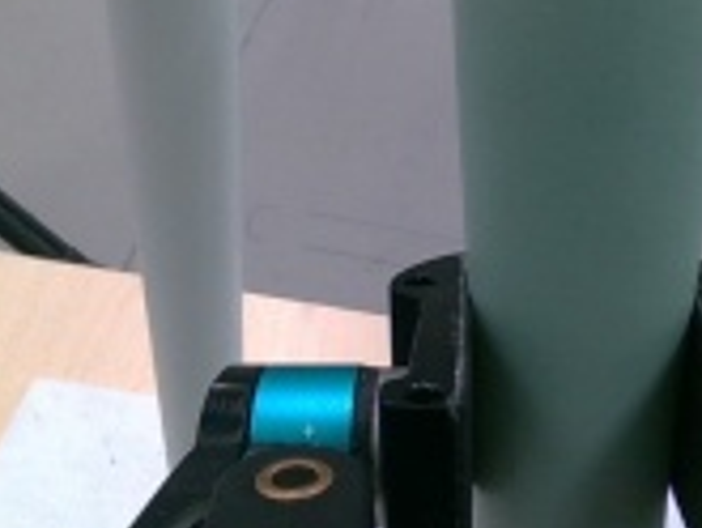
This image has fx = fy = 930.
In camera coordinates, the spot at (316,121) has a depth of 1740 mm.
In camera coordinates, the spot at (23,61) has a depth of 1801 mm.
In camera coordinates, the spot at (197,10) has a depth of 137 mm.
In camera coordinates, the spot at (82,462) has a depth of 485 mm.
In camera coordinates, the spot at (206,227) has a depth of 162 mm.
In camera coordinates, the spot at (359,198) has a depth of 1601 mm.
